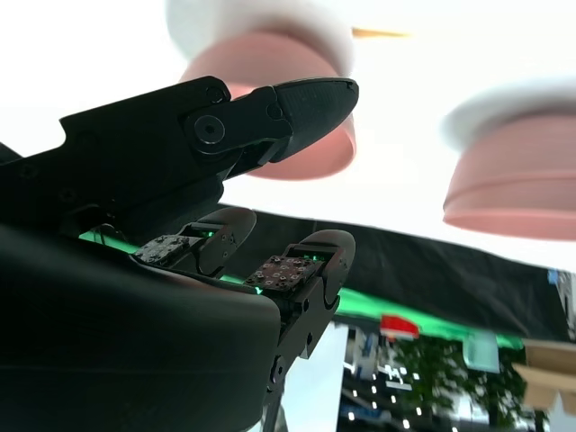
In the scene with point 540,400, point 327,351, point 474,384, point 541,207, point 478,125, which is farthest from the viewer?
point 474,384

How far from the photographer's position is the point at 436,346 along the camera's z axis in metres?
3.163

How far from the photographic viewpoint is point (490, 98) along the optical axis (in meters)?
0.242

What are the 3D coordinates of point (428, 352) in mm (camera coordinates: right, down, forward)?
(1242, 1203, 3164)

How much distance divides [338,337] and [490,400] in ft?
5.928

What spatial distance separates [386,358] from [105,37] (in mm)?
4922

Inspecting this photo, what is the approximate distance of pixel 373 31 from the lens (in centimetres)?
20.1

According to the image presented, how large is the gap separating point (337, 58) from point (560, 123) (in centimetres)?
15.8

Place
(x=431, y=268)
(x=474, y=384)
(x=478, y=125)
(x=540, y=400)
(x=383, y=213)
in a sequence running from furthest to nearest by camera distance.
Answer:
(x=474, y=384)
(x=540, y=400)
(x=431, y=268)
(x=383, y=213)
(x=478, y=125)

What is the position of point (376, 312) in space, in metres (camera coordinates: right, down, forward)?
(0.224, 0.246, 0.922)

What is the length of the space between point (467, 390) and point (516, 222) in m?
3.462

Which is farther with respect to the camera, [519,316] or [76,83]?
[519,316]

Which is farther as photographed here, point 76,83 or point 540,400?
point 540,400

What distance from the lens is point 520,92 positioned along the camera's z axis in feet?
0.762

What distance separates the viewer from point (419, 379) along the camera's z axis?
10.332 feet

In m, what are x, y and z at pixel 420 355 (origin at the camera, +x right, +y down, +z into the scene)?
(1.171, 1.230, 3.170)

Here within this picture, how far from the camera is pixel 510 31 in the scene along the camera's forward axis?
0.188 m

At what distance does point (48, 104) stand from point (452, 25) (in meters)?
0.352

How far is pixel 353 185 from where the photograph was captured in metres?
0.433

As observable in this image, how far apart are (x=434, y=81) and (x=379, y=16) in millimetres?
67

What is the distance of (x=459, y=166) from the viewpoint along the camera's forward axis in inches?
11.23

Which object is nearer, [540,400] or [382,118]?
[382,118]

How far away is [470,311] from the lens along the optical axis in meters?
0.842
